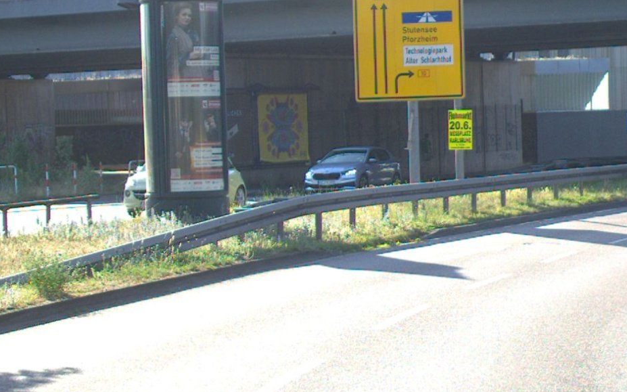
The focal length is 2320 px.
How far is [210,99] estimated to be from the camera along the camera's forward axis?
42.0m

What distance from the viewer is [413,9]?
50151mm

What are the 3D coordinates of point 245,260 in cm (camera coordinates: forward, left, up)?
(2926, 86, -81)

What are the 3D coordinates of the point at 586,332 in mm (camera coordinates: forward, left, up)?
(20881, -2464, -1230)

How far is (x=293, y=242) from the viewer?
1280 inches

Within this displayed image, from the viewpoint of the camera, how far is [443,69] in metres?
50.0

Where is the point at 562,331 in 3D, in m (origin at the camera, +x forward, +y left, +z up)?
(21.12, -2.28, -1.23)

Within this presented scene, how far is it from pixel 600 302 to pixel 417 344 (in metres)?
5.73

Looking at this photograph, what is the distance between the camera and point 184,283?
26.3 meters

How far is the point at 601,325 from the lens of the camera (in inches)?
852

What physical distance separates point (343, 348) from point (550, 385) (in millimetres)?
3202

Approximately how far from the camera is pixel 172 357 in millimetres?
18350

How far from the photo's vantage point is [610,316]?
2294cm

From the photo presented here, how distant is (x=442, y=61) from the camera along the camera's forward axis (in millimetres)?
49996
